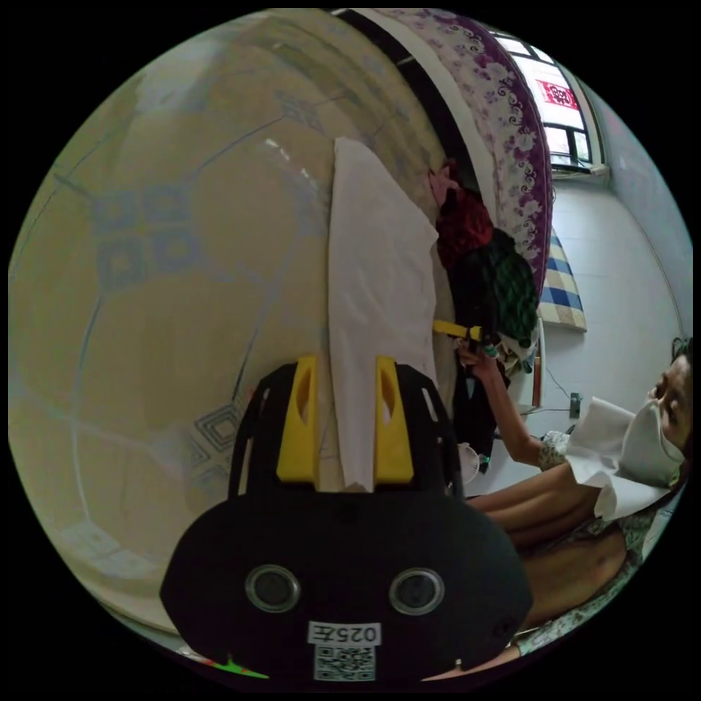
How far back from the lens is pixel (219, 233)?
10.2 cm
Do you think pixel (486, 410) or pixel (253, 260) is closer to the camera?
Pixel (253, 260)
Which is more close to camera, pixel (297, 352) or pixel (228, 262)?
Pixel (228, 262)
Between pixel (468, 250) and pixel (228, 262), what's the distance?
82.9 cm
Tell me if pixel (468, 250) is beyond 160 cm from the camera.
No
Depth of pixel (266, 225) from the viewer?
12.8 cm
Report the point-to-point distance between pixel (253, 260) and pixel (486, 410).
111.8 cm
